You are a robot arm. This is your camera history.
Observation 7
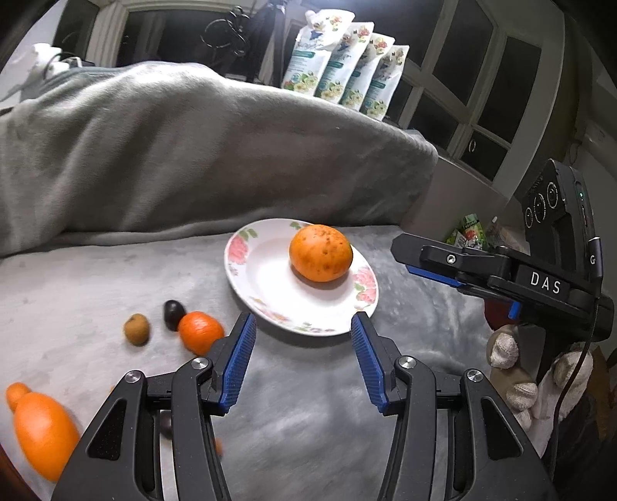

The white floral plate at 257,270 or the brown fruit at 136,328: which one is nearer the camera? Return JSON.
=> {"answer": "brown fruit"}
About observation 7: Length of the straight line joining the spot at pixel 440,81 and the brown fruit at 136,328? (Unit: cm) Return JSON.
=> {"answer_cm": 178.9}
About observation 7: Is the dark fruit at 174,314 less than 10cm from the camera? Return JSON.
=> {"answer": false}
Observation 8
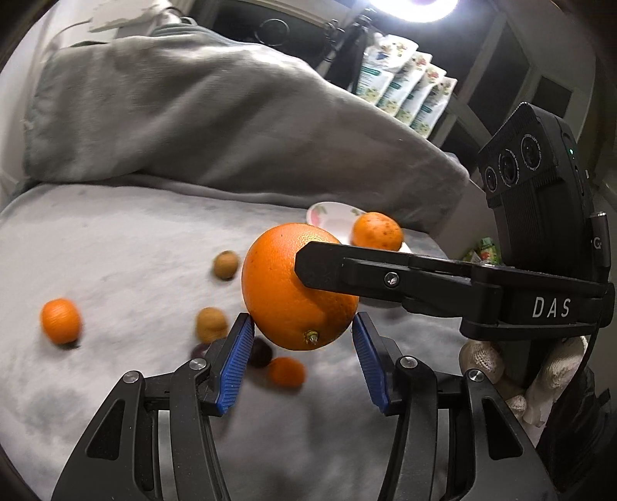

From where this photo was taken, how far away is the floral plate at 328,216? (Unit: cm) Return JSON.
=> {"answer_cm": 33.9}
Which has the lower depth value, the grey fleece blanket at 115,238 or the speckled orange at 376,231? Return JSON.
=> {"answer": "grey fleece blanket"}
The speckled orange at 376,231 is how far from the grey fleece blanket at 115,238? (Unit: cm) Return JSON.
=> {"answer_cm": 30.9}
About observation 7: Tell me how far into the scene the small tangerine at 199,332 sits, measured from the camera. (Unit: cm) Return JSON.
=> {"answer_cm": 16.5}
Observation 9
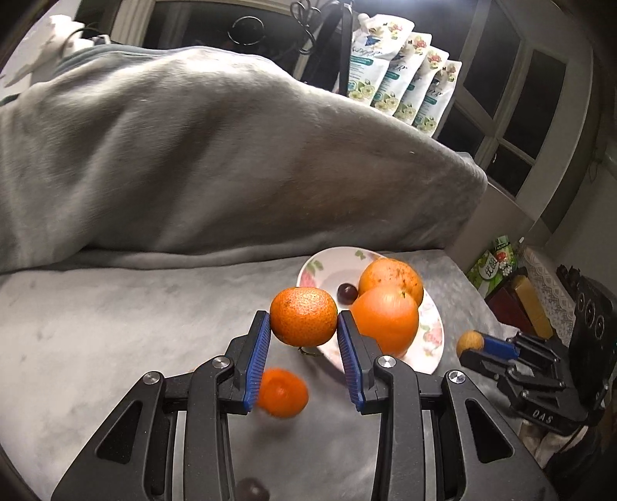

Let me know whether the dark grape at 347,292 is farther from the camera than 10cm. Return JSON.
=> {"answer": true}
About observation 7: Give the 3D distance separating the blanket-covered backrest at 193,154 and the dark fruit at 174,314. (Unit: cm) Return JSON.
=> {"answer_cm": 16.6}
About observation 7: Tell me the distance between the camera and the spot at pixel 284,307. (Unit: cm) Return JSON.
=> {"answer_cm": 23.7}
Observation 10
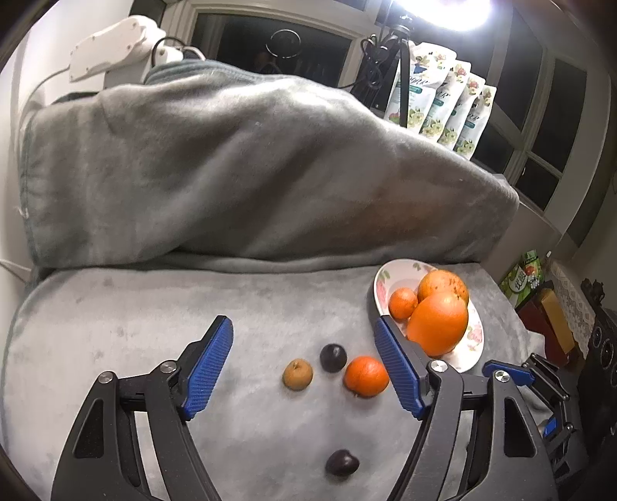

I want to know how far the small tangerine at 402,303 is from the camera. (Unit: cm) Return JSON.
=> {"answer_cm": 25.1}
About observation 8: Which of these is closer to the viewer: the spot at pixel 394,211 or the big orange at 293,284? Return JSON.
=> {"answer": "big orange at 293,284"}
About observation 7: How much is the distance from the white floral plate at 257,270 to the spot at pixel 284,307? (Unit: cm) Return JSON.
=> {"answer_cm": 5.5}
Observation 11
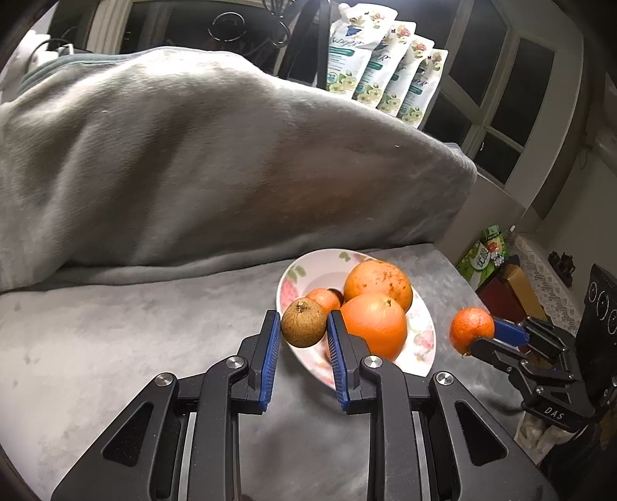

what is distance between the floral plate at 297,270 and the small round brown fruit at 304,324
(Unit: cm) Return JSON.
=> {"answer_cm": 12.0}
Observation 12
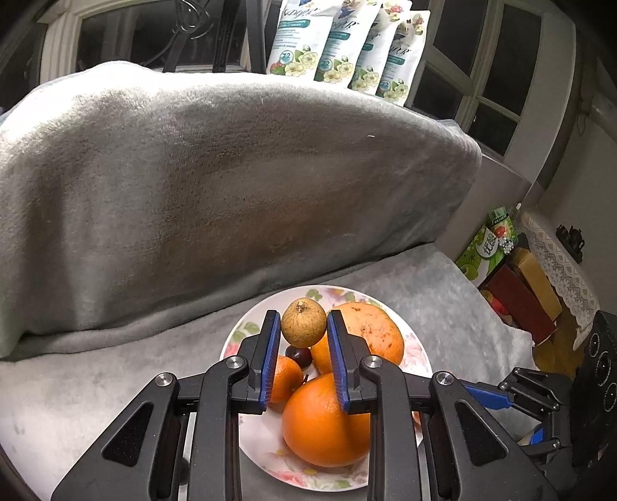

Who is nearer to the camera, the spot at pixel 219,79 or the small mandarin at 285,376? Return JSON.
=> {"answer": "spot at pixel 219,79"}
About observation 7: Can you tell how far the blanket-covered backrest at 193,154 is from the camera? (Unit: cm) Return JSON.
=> {"answer_cm": 22.0}
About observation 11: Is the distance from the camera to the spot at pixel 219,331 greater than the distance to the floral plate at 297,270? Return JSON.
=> {"answer": false}
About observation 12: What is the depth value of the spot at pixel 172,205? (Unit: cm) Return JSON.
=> {"answer_cm": 11.8}
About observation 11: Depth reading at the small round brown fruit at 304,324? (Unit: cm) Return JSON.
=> {"answer_cm": 12.5}
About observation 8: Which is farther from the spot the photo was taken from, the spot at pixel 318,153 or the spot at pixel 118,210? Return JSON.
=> {"answer": "spot at pixel 318,153"}
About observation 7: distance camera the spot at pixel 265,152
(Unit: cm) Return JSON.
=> {"answer_cm": 26.4}
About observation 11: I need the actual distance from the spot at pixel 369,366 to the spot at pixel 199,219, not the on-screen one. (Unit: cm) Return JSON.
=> {"answer_cm": 18.4}
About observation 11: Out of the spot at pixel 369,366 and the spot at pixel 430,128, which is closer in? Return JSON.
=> {"answer": "spot at pixel 369,366"}
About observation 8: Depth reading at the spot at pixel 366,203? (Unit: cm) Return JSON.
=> {"answer_cm": 41.5}
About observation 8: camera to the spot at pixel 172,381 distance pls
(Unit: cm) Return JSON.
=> {"answer_cm": 6.4}
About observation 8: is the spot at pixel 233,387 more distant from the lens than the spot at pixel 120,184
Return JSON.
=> {"answer": false}
